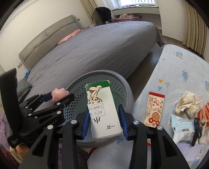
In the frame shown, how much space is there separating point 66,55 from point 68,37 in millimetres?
1460

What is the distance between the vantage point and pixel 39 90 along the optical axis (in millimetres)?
385

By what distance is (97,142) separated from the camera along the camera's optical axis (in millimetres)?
148

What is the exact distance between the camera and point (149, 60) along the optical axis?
3.070 ft

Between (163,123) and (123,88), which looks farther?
(123,88)

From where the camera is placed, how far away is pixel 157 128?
0.061m

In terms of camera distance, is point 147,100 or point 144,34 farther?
point 144,34

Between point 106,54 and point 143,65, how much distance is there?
718 mm

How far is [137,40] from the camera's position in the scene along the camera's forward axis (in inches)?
18.97

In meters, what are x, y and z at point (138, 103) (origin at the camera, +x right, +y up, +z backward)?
(0.087, -0.039, -0.194)

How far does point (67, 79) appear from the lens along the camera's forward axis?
348 mm

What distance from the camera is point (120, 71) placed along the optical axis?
499 mm

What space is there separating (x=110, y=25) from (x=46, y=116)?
121.9 cm

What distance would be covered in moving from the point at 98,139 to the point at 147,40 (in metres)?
0.819

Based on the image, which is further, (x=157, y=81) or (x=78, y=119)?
(x=157, y=81)

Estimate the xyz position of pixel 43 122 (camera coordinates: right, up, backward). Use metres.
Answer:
(-0.084, -0.046, -0.079)

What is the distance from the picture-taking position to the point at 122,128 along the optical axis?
8.5cm
